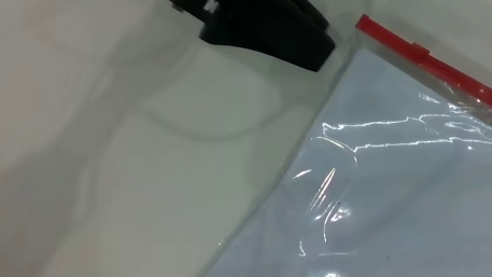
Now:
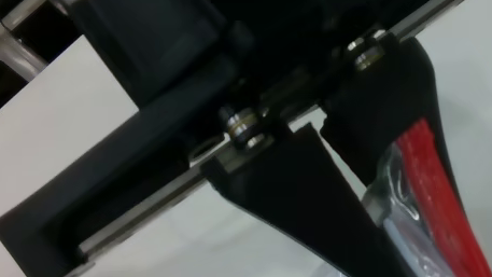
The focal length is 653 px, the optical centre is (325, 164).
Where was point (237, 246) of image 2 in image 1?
[201, 169]
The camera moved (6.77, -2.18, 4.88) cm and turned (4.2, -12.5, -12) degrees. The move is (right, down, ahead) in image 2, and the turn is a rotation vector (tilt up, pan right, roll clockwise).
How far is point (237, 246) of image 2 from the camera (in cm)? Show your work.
Same point in image 1: (201, 169)
Lens distortion: small
Without the rotation = (201, 169) rotated by (-4.2, 12.5, 12) degrees = (341, 206)
Parallax in x = 341 - 237 = 104 px
Pixels from centre = 341 - 325 = 16 px
Depth = (focal length * move right - pixels from centre * move ahead) / parallax = (653 * 6.77 - 16 * 4.88) / 104 = (4420.81 - 78.08) / 104 = 4342.73 / 104 = 41.8 cm
